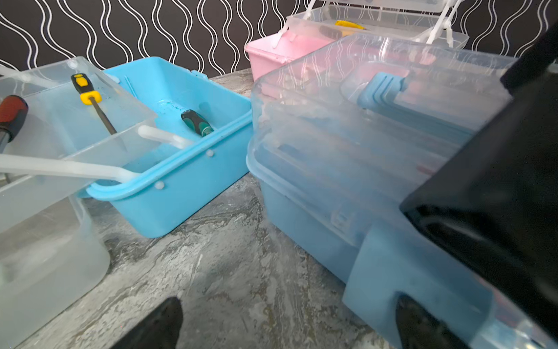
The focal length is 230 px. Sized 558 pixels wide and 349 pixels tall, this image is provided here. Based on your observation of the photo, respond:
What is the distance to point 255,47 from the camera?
1.192 ft

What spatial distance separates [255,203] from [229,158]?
0.049m

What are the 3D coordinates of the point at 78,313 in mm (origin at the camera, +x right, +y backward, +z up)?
(-145, -182, -94)

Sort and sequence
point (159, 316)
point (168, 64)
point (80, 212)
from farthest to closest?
point (168, 64)
point (80, 212)
point (159, 316)

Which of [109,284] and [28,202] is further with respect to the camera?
[109,284]

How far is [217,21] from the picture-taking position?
463 millimetres

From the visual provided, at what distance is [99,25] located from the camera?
393 mm

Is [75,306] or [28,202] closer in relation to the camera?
[28,202]

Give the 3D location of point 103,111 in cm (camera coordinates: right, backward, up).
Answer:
(-17.9, -23.8, 6.2)

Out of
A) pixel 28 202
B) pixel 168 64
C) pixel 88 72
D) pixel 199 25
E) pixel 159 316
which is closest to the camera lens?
pixel 159 316

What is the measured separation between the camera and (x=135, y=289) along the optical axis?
0.189 metres

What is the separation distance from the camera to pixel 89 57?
1.347 feet

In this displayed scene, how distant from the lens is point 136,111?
195 mm

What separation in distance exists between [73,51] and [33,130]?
0.273 m

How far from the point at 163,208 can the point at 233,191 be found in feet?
0.218

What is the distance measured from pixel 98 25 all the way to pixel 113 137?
1.222 feet

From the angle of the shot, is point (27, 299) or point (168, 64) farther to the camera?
point (168, 64)

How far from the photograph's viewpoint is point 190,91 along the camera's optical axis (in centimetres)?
32.9

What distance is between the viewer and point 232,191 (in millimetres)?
241

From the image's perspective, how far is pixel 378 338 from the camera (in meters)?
0.151

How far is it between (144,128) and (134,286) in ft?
0.377

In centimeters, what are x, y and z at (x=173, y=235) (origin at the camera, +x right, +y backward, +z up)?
(-9.4, -21.6, -5.1)

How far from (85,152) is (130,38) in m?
0.376
